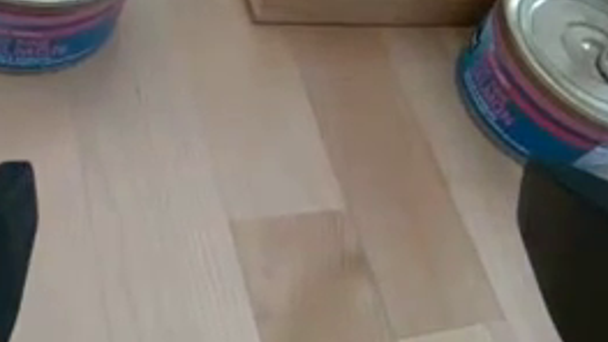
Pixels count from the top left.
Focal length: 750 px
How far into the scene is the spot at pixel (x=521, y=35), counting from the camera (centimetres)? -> 30.0 centimetres
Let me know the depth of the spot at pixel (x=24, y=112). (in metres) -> 0.242 metres
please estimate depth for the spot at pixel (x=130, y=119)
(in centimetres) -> 25.7 centimetres
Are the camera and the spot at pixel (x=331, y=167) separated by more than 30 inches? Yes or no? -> no
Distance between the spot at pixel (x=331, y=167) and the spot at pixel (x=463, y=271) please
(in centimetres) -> 5.9 centimetres
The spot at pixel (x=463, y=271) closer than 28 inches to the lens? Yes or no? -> yes
